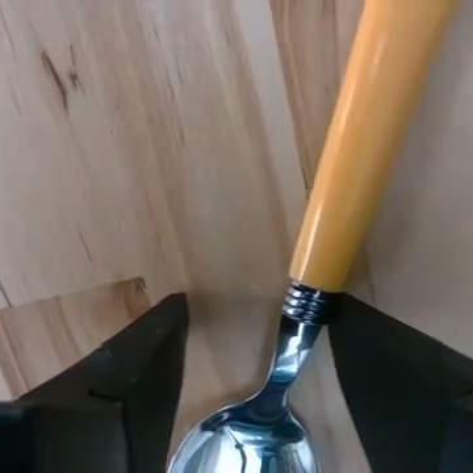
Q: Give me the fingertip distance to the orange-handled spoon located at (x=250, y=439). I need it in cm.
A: 3.2 centimetres
